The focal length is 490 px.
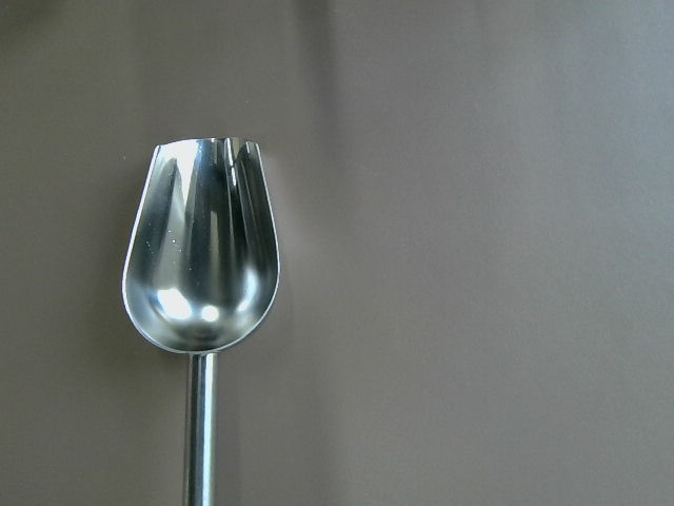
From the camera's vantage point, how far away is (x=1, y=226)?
13.64 inches

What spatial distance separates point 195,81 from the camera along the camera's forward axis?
342 mm

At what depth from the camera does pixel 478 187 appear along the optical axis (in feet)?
1.073

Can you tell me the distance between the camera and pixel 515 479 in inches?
12.47

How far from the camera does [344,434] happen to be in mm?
325

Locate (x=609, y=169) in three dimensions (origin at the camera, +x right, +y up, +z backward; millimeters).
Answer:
(179, 54, -322)

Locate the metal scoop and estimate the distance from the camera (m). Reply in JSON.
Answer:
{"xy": [202, 258], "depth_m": 0.316}

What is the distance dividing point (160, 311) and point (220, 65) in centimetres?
17.4

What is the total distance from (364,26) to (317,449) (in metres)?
0.290

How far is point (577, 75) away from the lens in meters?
0.326

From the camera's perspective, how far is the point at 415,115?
0.332 metres

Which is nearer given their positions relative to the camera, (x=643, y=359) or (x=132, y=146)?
(x=643, y=359)

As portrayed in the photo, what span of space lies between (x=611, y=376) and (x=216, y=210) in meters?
0.279

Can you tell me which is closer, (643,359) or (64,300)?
(643,359)

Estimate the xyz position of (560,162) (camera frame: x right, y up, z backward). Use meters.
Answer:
(0.148, 0.059, -0.324)

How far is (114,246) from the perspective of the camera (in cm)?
34.1

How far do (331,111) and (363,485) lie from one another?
0.829ft
